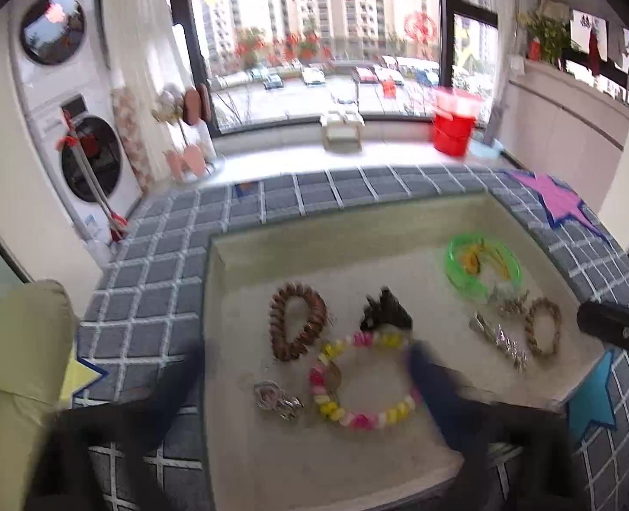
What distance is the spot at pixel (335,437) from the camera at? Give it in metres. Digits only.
0.127
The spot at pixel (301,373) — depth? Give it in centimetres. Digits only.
15.8
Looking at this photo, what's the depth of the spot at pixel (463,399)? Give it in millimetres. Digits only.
64
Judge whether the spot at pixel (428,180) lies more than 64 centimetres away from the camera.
No
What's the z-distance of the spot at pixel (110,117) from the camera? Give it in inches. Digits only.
42.1
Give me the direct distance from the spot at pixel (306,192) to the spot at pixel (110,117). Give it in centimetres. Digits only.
160.0
